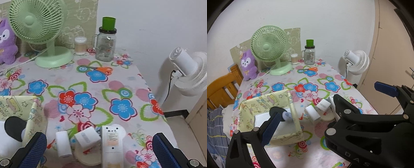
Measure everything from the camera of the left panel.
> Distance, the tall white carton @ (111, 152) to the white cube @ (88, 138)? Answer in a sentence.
The real-world distance between the tall white carton @ (111, 152) and the white cube @ (88, 138) is approximately 57 mm.
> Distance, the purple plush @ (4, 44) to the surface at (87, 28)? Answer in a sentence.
The real-world distance between the purple plush @ (4, 44) and the surface at (87, 28) is approximately 398 mm.
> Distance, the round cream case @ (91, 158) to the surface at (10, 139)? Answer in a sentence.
The real-world distance between the round cream case @ (91, 158) and the surface at (10, 139) is approximately 207 mm.
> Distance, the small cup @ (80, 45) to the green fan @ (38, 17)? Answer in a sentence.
The real-world distance between the small cup @ (80, 45) and the green fan @ (38, 17) is approximately 259 mm.
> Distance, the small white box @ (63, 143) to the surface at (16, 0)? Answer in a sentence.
The real-world distance between the small white box @ (63, 143) and the surface at (16, 0) is approximately 451 mm.
